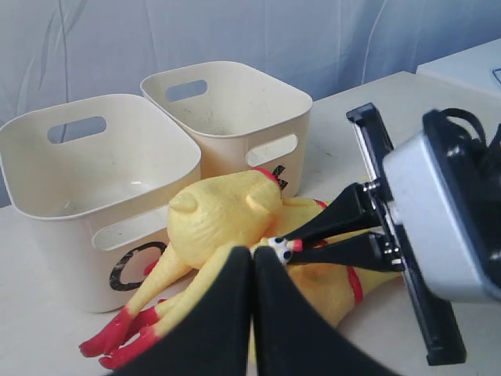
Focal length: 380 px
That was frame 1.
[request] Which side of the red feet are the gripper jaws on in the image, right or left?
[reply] right
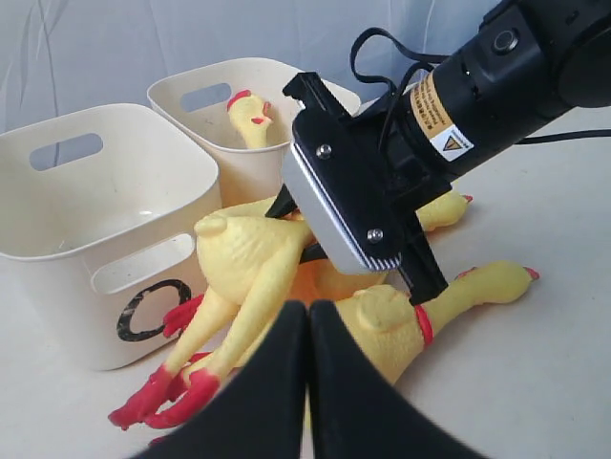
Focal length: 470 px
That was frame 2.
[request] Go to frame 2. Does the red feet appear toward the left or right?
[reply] left
